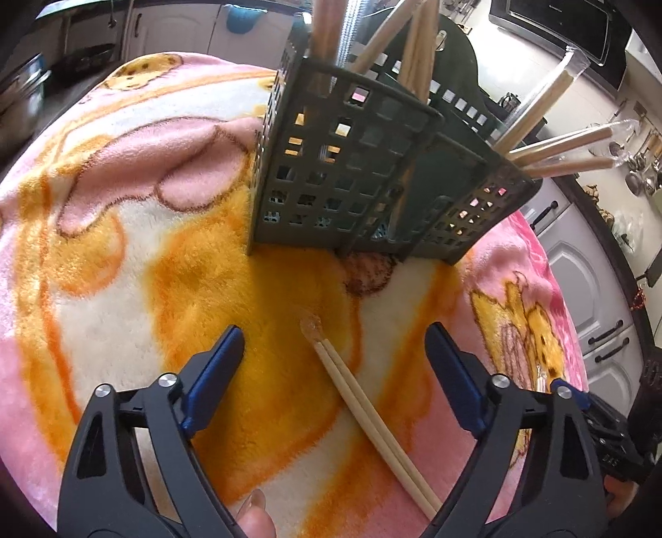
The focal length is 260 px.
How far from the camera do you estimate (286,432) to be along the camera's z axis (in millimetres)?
94

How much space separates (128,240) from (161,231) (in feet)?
0.070

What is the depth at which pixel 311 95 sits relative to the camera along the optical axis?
0.075 m

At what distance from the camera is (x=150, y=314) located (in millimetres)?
98

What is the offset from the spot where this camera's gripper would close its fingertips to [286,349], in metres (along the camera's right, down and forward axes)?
(-0.021, 0.006, -0.014)

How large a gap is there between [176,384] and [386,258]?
14.9cm

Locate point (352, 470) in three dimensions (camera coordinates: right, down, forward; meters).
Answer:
(0.010, 0.098, 0.091)

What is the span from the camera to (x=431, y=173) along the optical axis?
4.73 inches

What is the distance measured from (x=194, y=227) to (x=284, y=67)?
100 millimetres

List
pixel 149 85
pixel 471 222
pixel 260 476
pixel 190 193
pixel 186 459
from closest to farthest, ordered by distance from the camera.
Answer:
pixel 186 459, pixel 260 476, pixel 190 193, pixel 471 222, pixel 149 85

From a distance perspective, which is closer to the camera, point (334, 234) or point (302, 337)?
point (302, 337)

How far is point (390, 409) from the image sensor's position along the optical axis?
0.384 ft

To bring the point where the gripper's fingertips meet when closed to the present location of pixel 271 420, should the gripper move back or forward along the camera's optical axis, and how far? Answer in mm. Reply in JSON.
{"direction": "back", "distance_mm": 36}

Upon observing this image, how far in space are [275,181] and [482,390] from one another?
11.5cm

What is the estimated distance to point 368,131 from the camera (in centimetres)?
9.5

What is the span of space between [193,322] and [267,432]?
6.1cm

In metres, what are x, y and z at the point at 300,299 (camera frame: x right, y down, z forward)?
(-0.016, 0.019, 0.134)

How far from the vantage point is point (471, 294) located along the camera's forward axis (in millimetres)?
198

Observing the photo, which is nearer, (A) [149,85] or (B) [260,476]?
(B) [260,476]

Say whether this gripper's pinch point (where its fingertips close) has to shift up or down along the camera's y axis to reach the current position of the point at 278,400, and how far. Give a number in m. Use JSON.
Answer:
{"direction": "down", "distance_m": 0.027}

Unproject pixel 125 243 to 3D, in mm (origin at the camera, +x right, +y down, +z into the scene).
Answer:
(-115, -11, 108)

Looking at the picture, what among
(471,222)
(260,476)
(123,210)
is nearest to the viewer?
(260,476)

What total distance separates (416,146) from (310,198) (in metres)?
0.057

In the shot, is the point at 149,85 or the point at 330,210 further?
the point at 149,85

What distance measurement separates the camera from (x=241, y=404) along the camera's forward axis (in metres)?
0.094

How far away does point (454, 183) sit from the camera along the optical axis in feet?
0.417

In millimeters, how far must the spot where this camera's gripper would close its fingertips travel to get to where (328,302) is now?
16
